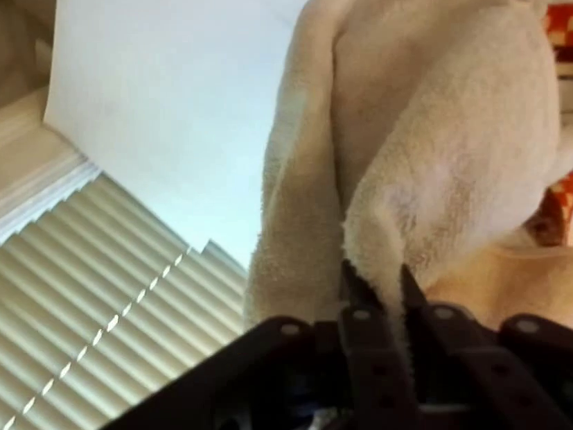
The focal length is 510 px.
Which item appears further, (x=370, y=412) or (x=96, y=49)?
(x=96, y=49)

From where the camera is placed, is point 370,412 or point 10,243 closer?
point 370,412

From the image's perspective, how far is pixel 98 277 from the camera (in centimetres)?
46.2

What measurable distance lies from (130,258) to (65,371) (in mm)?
118

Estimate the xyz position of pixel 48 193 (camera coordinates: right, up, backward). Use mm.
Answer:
(-221, 20, -472)

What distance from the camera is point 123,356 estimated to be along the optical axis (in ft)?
1.434

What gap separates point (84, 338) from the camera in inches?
16.93

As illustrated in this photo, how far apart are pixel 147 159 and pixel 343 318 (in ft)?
1.254

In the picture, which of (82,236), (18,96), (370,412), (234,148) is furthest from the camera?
(18,96)

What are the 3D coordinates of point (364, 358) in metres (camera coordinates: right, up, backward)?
(0.015, -0.029, -0.100)

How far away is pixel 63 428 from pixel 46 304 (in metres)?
0.103

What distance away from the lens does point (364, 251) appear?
14.3 cm

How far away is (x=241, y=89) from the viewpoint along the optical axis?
1.221 ft

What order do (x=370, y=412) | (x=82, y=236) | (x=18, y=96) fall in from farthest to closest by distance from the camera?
(x=18, y=96) → (x=82, y=236) → (x=370, y=412)

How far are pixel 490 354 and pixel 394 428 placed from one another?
3.3 centimetres

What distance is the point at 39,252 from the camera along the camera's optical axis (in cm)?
45.1

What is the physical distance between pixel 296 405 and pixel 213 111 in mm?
311

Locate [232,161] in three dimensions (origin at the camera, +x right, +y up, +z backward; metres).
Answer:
(-0.045, 0.044, -0.423)

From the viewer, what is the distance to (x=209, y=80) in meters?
0.381

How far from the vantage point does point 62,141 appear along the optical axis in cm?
50.7

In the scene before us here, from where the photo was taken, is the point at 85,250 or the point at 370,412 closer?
the point at 370,412

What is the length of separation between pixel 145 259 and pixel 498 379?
17.12 inches

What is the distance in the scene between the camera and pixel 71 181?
491 mm
